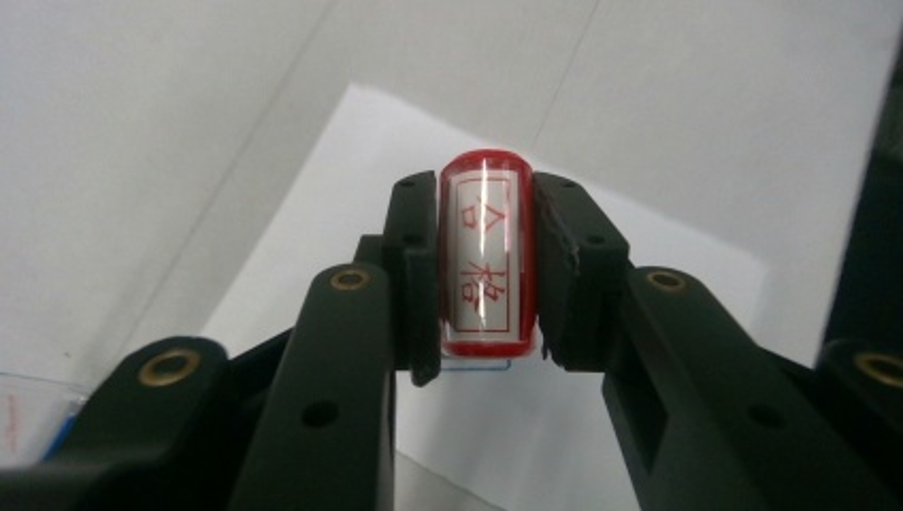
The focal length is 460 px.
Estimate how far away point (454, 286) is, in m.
0.104
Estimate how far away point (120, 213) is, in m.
0.156
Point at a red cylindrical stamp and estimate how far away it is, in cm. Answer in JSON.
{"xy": [486, 282], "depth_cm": 10.2}
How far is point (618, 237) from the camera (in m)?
0.085
